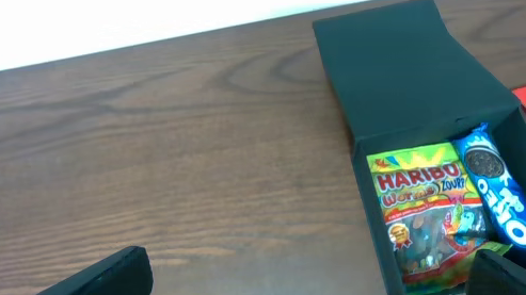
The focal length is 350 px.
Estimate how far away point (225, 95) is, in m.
0.52
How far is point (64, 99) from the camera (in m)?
0.54
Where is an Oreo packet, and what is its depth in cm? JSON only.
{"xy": [521, 232], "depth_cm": 39.0}
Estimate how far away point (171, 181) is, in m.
0.48
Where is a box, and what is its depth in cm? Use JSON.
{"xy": [418, 94], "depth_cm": 43.8}
